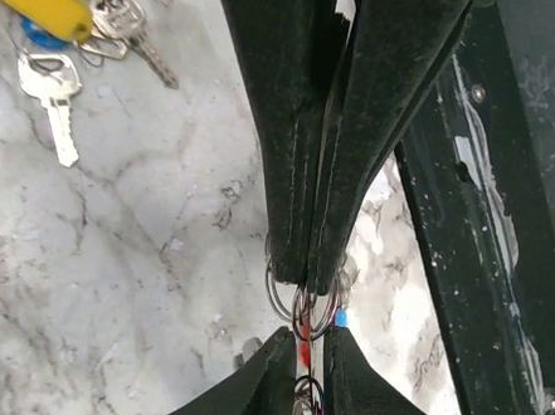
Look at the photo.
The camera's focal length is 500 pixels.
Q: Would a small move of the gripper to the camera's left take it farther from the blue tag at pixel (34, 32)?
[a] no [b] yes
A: a
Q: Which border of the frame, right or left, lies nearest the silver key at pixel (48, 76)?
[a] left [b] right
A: a
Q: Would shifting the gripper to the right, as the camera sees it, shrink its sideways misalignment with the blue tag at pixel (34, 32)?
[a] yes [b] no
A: b
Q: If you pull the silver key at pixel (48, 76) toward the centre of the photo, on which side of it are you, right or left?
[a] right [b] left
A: a
